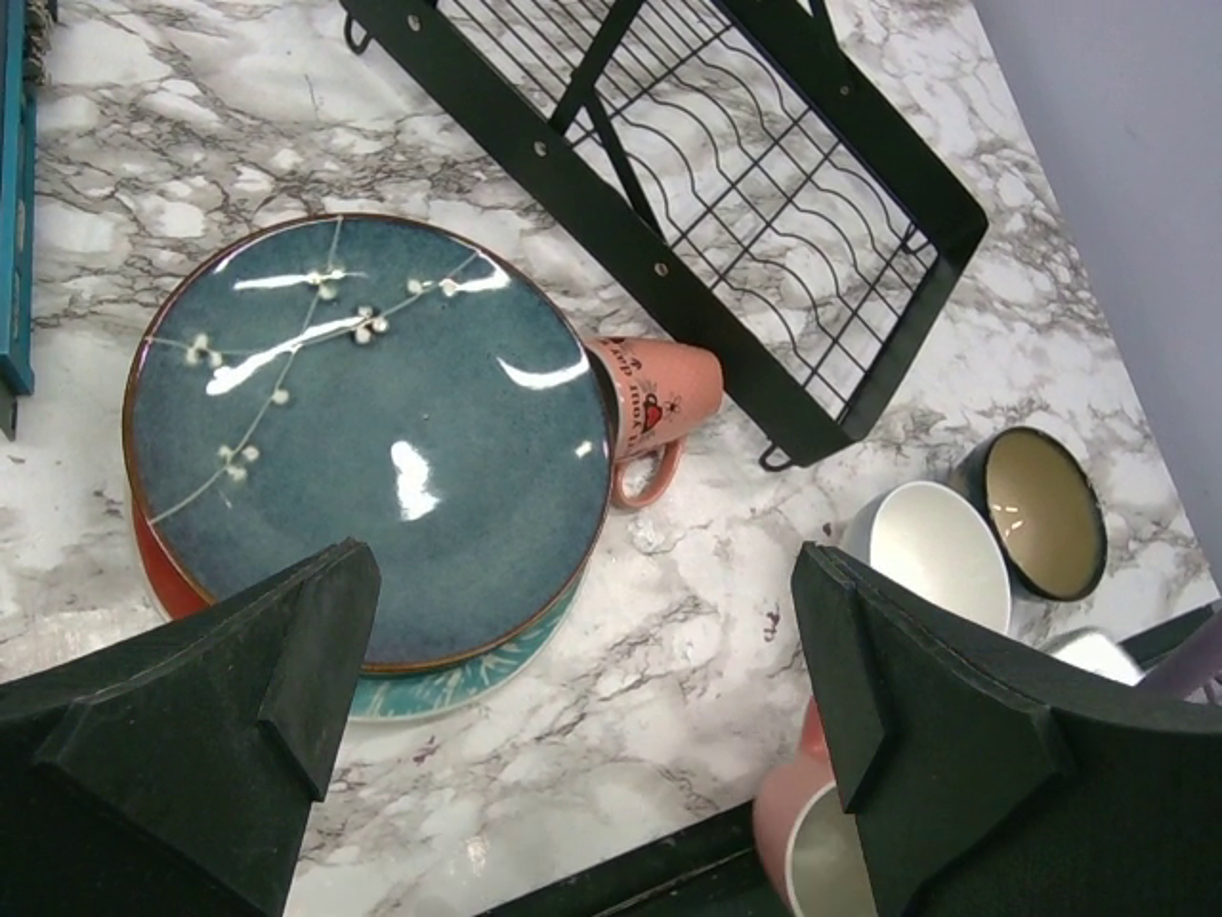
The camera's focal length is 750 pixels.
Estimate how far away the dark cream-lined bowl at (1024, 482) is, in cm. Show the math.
Physical size ≈ 12.4 cm
Edges: (991, 440), (1093, 590)
Size in pixels = √((1093 − 991)² + (590 − 440)²) = 181 px
Depth = focal length × physical size ÷ size in pixels = 750 × 12.4 ÷ 181 = 51.4 cm
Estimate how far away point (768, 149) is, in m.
0.583
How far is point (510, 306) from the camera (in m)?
0.385
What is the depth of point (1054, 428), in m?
0.657
